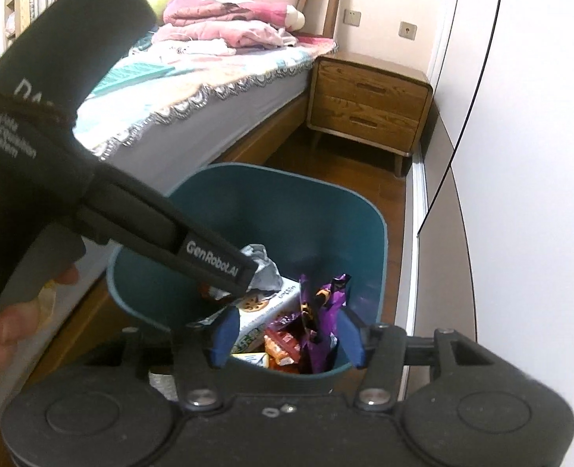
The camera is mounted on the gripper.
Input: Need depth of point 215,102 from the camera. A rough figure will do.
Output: 574 mm.
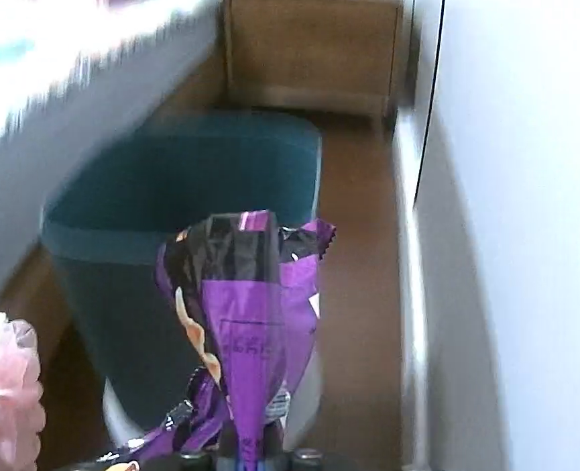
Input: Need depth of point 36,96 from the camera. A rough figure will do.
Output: 607 mm.
